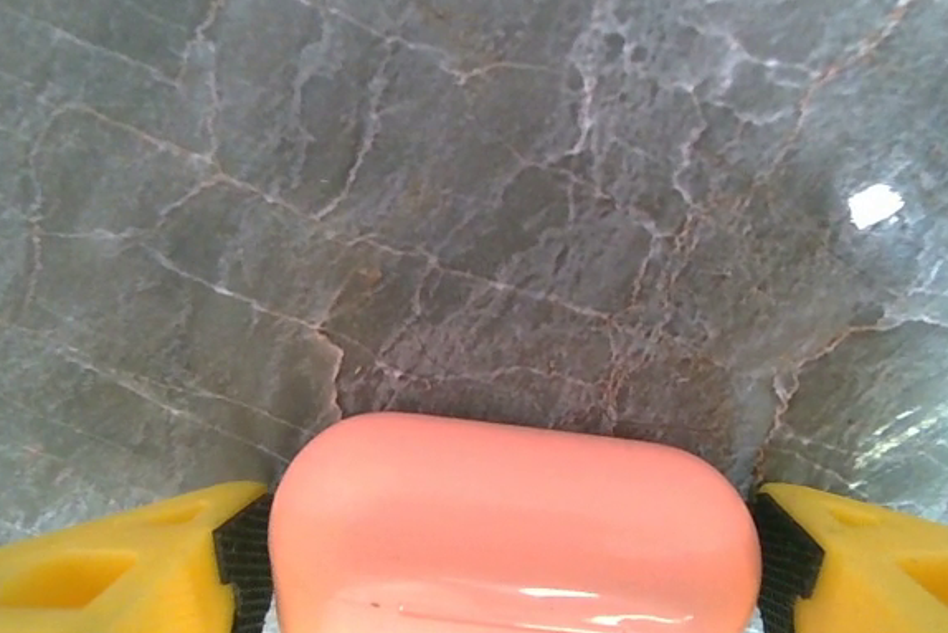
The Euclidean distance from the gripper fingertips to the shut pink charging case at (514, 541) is 22 millimeters.
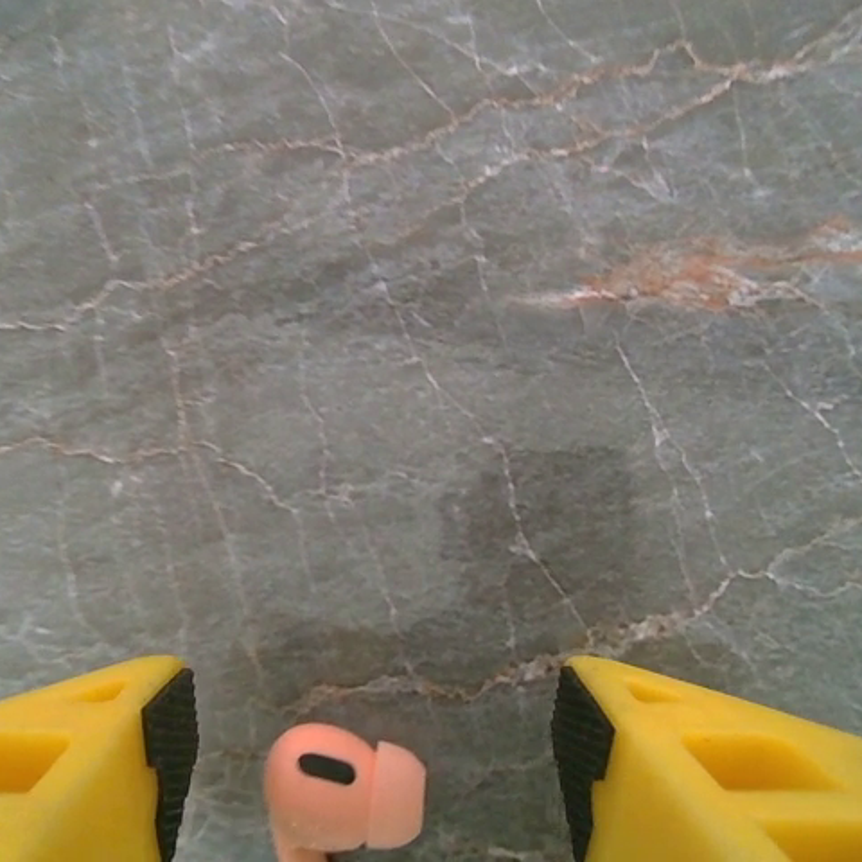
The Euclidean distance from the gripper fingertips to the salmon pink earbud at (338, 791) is 13 millimeters.
